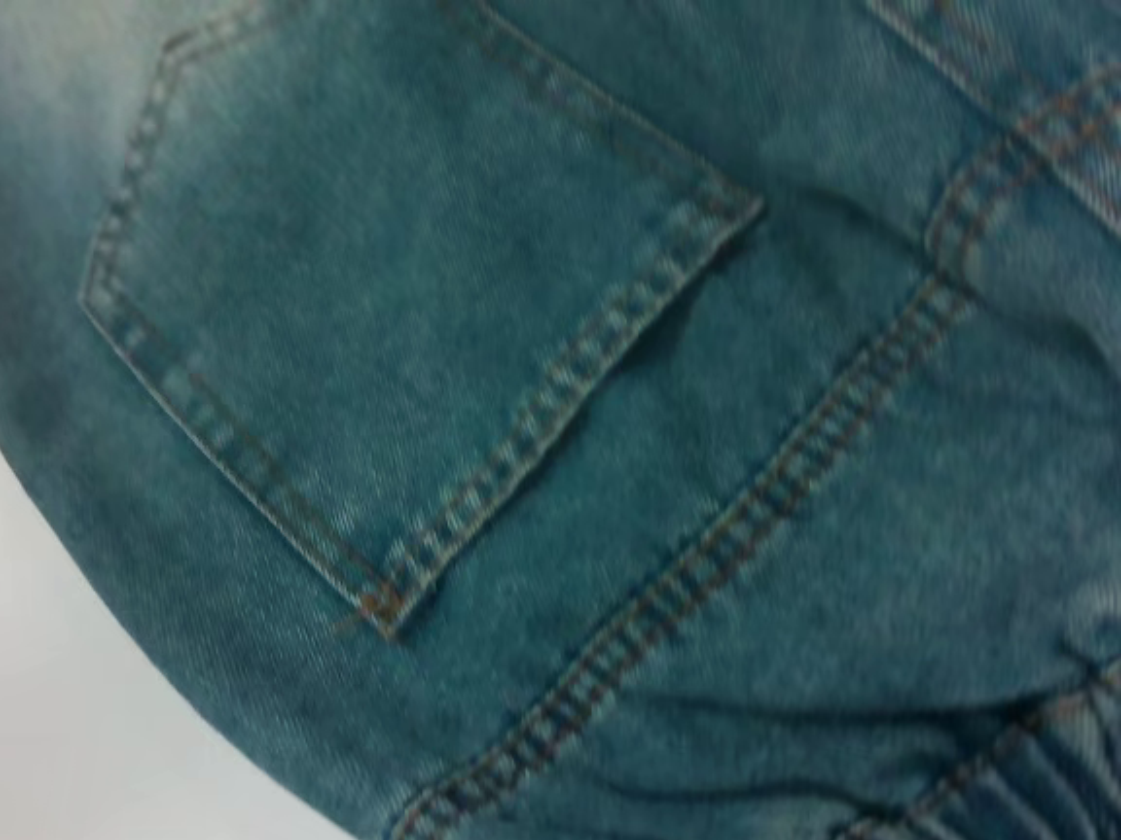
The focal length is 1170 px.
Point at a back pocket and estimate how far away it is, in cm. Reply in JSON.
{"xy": [423, 331], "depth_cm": 25.7}
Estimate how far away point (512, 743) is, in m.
0.233
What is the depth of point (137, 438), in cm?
27.2
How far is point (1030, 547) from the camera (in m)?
0.211
